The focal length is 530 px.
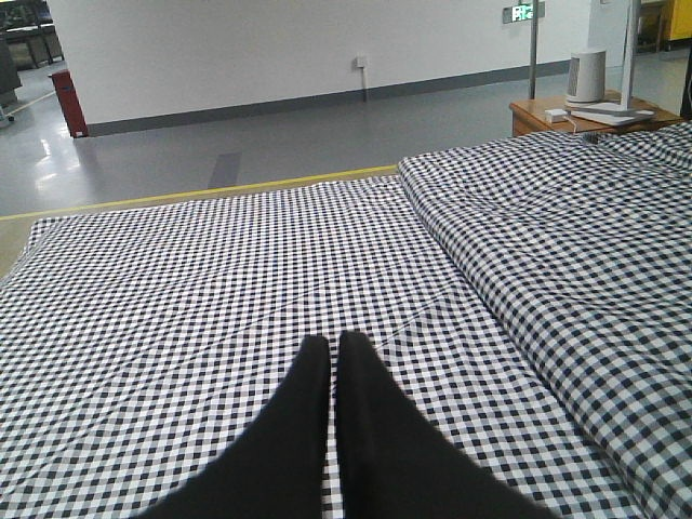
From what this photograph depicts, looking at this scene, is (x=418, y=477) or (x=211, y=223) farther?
(x=211, y=223)

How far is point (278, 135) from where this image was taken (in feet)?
13.177

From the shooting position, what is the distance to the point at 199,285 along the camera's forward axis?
1101mm

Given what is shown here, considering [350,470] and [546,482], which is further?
[546,482]

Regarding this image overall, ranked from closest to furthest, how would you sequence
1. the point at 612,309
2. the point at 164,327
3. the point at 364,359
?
the point at 364,359 → the point at 612,309 → the point at 164,327

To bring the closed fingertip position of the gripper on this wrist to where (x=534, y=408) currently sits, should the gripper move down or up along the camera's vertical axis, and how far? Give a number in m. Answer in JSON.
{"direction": "down", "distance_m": 0.186}

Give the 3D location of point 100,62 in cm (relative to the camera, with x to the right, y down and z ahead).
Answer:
(-194.1, -145.8, 445.5)

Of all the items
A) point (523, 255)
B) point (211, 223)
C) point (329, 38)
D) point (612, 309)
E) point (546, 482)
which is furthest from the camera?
point (329, 38)

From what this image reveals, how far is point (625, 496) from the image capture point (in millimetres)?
566

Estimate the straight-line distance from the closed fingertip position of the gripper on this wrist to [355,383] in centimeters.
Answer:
3.4

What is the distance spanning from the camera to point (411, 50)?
14.868 ft

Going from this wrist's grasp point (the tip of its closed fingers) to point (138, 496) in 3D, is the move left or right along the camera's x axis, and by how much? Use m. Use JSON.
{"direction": "left", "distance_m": 0.236}

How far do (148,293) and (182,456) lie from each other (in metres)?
0.476

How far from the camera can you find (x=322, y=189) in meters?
1.517

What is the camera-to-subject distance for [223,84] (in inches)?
180.24

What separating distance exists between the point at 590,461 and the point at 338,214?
0.842 meters

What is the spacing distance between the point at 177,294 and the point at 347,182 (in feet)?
2.198

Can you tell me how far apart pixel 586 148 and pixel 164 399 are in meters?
1.157

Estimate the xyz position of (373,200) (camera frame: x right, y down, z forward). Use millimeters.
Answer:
(104, -99, 1415)

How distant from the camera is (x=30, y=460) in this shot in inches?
28.47

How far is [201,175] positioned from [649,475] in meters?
3.166

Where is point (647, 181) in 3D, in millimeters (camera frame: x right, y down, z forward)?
(662, -121, 1144)

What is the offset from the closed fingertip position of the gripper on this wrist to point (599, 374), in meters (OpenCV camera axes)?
(0.310, 0.130, 0.513)

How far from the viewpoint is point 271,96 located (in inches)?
182.67

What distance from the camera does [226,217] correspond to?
1409mm

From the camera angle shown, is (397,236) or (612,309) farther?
(397,236)

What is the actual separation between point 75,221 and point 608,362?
1.387m
